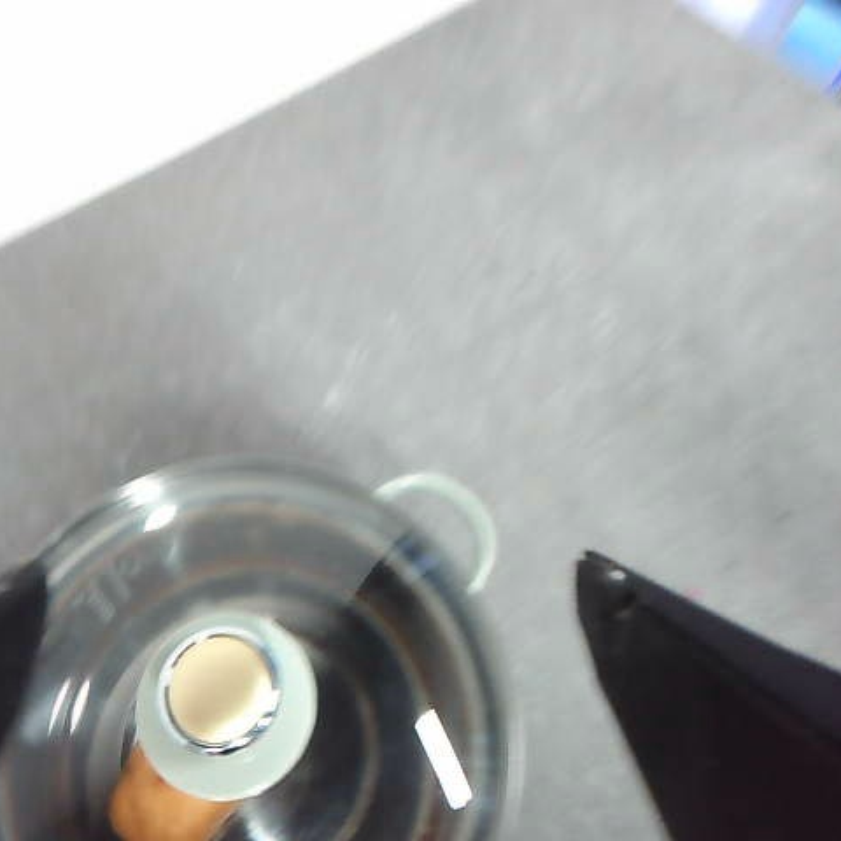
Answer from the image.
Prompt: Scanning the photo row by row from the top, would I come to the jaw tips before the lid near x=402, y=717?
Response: yes

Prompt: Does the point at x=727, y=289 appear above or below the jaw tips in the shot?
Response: above

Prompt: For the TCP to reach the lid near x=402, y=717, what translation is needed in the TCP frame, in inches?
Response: right by 1.8, down by 8.3, forward by 8.4

